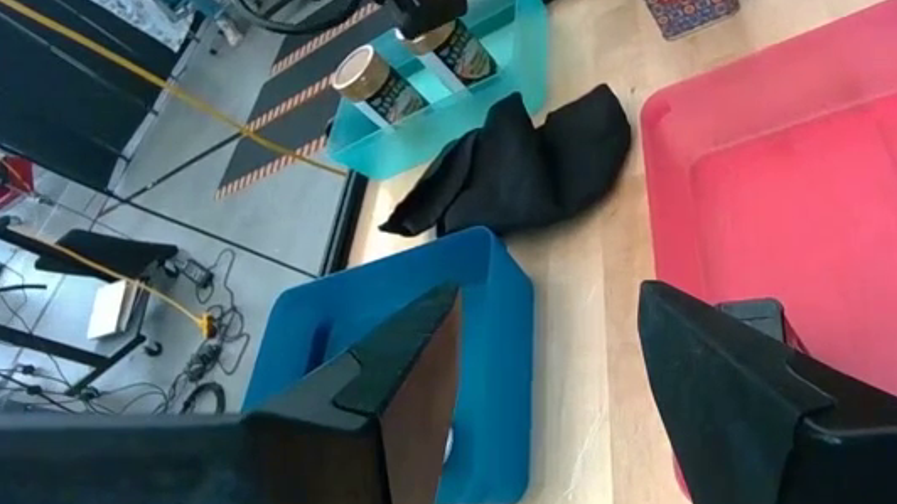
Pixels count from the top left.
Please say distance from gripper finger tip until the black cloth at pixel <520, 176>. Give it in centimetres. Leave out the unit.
32.4

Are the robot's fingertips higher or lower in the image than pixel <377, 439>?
higher

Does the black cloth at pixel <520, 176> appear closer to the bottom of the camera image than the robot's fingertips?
no

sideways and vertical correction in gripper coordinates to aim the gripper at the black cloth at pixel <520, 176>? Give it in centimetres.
right: 0.5, down: 6.1

